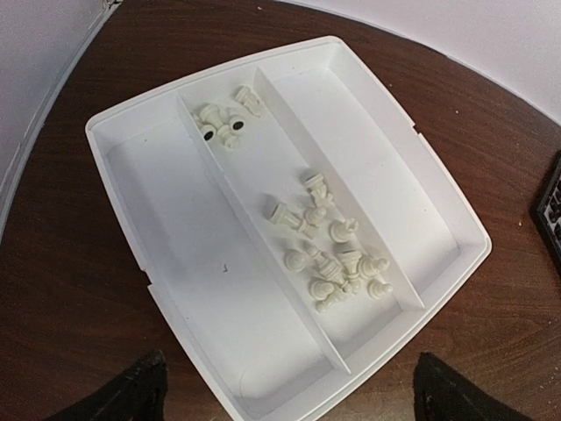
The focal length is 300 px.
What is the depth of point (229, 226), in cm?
22.9
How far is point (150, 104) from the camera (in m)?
0.216
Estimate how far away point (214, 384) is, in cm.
15.9
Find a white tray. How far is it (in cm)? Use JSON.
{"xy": [191, 201], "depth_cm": 22.9}
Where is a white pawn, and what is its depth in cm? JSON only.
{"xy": [342, 230], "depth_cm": 23.9}
